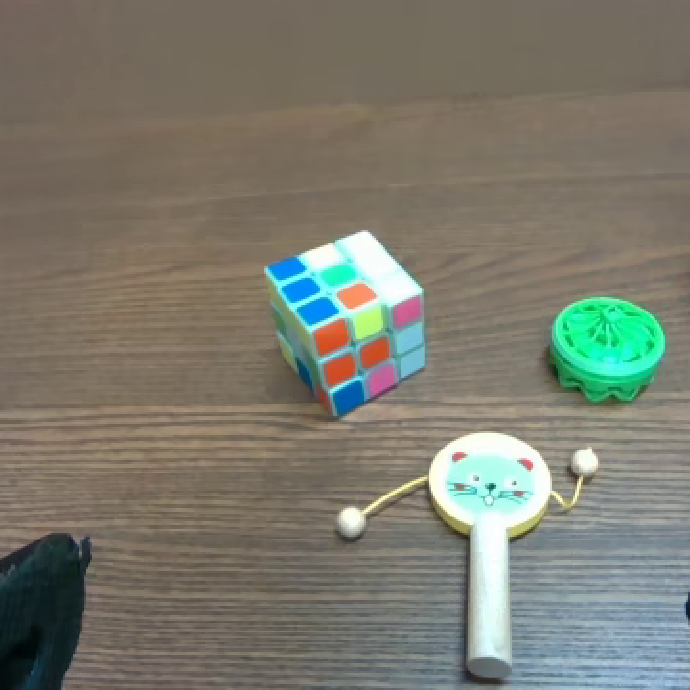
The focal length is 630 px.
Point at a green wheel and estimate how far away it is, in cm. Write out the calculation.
Location: (608, 338)
Endpoints: (552, 349), (664, 349)
Size in pixels = 664 - 552 = 112 px
Actual size ~ 5.1 cm
Distance = focal length * actual size / size in pixels = 630 * 5.1 / 112 = 28.7 cm
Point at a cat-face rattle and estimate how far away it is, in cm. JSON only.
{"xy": [489, 476], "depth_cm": 26.0}
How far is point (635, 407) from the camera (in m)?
0.294
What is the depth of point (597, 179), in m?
0.449
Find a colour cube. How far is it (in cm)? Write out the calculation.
Location: (344, 290)
Endpoints: (315, 249), (386, 390)
Size in pixels = sqrt((386 - 315)**2 + (390 - 249)**2) = 158 px
Actual size ~ 7.6 cm
Distance = focal length * actual size / size in pixels = 630 * 7.6 / 158 = 30.3 cm
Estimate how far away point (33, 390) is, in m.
0.330
